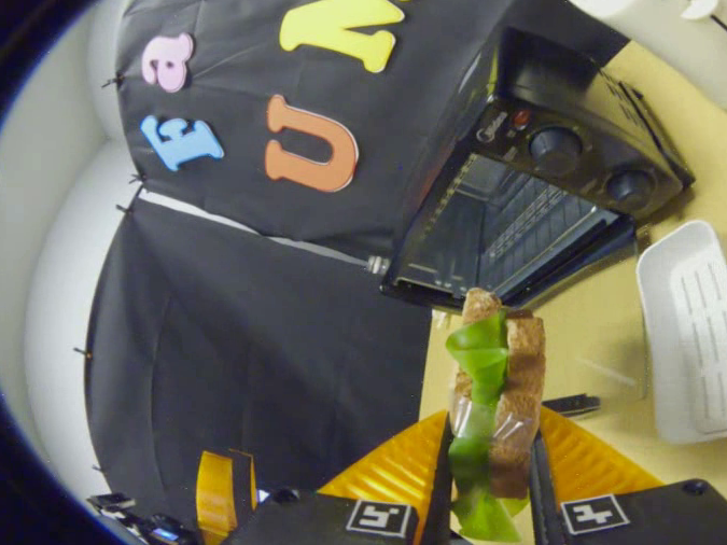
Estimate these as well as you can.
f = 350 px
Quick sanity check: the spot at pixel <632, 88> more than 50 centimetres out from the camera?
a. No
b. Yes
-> a.
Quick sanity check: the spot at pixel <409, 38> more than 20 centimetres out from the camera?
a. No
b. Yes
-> b.
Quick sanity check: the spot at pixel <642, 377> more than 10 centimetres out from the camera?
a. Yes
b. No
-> a.
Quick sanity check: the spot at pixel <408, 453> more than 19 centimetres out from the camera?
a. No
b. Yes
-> a.
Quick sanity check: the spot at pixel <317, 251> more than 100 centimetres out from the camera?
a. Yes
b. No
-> a.
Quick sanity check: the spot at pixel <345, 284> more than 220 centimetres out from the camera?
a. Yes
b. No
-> b.
